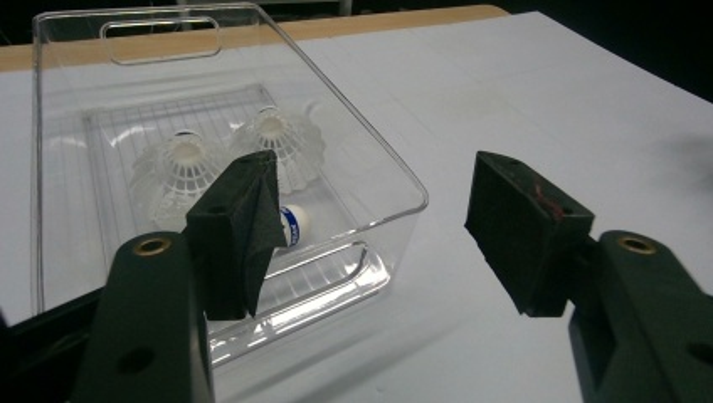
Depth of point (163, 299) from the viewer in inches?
2.4 in
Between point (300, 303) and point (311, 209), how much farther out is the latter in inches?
2.1 in
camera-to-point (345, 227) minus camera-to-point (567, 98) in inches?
-7.0 in
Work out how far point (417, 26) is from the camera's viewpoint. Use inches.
22.1 in
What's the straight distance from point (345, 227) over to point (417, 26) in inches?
17.1 in
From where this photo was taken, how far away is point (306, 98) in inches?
11.0 in
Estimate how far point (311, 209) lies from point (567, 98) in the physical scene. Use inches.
13.9 in
